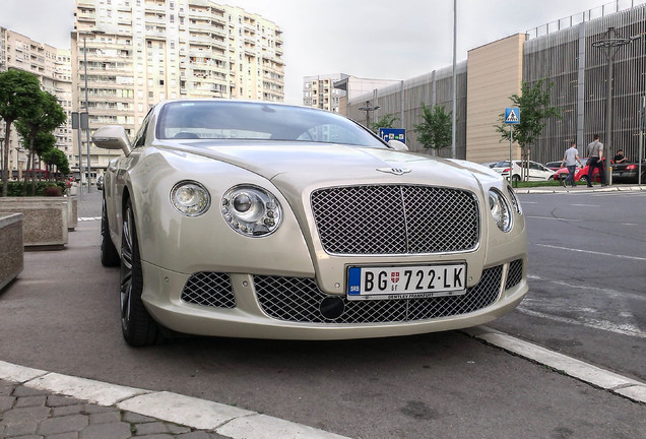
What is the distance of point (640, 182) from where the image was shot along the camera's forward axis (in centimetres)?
2494

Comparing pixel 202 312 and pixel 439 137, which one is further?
pixel 439 137

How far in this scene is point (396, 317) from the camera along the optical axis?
2768mm

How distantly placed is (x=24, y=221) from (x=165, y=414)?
5733mm

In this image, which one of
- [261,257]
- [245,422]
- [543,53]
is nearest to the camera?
[245,422]

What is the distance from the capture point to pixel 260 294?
2668mm

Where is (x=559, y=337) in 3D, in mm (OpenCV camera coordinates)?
(1307, 655, 3420)

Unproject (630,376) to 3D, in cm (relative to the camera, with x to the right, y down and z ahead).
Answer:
(139, 71, 279)

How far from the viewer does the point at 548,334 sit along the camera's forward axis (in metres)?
3.48

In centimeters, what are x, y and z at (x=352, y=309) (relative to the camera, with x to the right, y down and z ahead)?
(13, 39, 270)

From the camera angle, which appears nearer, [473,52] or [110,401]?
[110,401]

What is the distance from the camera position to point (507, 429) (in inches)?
87.3

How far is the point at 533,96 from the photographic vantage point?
30.7m

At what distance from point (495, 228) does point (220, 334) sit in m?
1.40

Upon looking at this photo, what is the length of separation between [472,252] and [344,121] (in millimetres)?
2074

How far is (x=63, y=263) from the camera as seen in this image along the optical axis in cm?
618

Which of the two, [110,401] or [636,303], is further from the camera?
[636,303]

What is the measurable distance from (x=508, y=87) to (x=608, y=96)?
1045 inches

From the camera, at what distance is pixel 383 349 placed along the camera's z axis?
314cm

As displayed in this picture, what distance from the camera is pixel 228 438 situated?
81.7 inches

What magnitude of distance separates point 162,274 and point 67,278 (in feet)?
9.62

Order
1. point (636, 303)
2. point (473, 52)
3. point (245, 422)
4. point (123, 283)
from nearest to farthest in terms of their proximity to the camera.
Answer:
point (245, 422) → point (123, 283) → point (636, 303) → point (473, 52)

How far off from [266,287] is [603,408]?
1.43 m
